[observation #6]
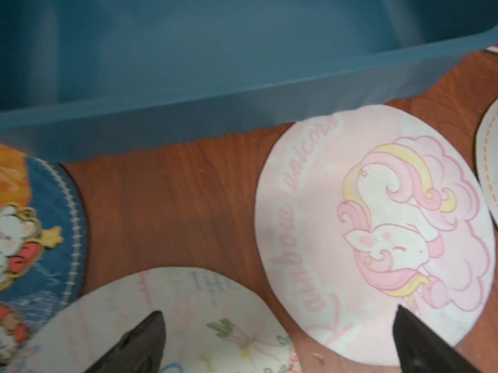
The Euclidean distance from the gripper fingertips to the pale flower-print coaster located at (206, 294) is 0.076 m.
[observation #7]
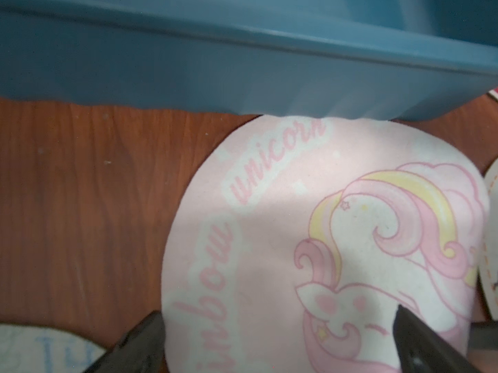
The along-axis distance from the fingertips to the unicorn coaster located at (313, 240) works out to 0.035 m.
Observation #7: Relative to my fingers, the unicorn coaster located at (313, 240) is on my right.
